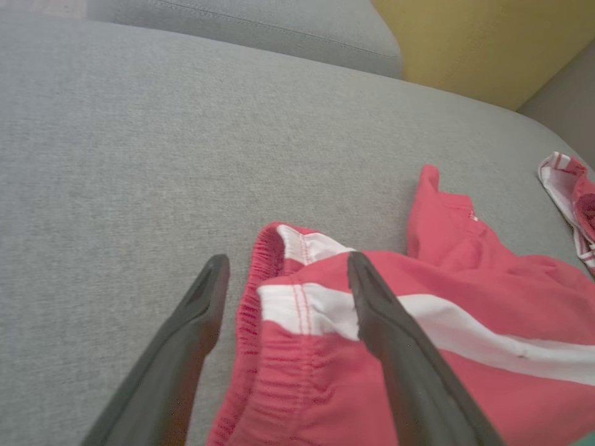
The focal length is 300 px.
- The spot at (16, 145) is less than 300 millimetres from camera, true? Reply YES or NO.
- YES
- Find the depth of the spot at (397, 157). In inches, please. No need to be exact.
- ~11 inches
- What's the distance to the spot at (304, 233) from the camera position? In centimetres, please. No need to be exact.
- ~17 centimetres
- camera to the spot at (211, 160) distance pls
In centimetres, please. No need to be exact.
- ~21 centimetres
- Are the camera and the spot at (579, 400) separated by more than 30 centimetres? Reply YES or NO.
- NO
